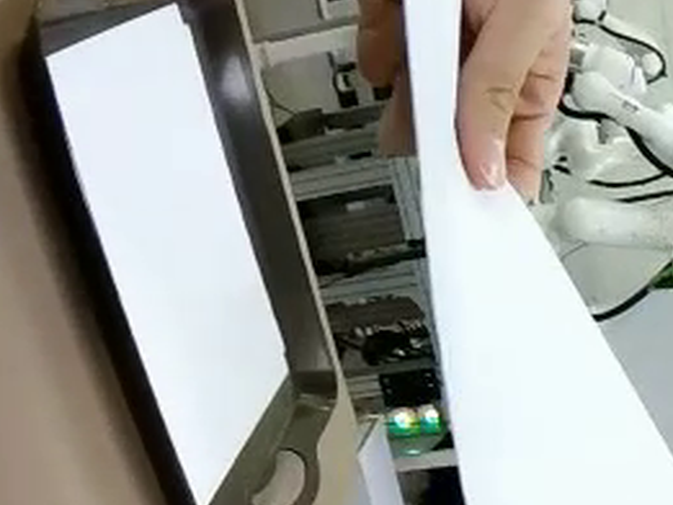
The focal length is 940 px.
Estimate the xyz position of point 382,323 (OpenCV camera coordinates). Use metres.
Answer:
(0.130, 0.202, 2.664)

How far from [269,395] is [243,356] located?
0.05 m

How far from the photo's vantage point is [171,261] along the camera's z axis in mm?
617

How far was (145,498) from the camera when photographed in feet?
1.80

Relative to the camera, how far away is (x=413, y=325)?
259.9 centimetres

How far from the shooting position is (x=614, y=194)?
2.26 metres

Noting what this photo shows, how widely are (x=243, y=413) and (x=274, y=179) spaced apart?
7.71 inches

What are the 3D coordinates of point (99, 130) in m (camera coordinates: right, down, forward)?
(-0.145, -0.073, 0.553)

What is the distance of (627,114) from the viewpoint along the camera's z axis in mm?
2116

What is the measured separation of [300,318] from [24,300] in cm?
34.7

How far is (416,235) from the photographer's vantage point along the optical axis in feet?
7.14

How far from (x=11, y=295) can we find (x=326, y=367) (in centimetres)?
39.4

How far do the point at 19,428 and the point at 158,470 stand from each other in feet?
0.40

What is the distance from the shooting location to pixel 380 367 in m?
2.35

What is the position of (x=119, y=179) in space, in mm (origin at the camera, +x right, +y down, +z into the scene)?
(-136, -45, 571)

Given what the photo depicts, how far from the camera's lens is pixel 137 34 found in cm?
61.6

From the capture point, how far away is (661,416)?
7.733 ft
